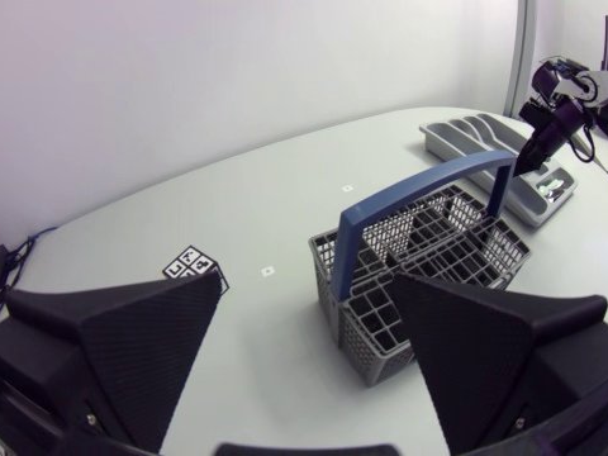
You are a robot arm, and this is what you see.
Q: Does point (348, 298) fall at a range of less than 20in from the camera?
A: yes
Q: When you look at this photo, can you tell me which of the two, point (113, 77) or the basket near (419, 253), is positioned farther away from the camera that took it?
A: point (113, 77)
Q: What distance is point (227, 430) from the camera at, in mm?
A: 261mm
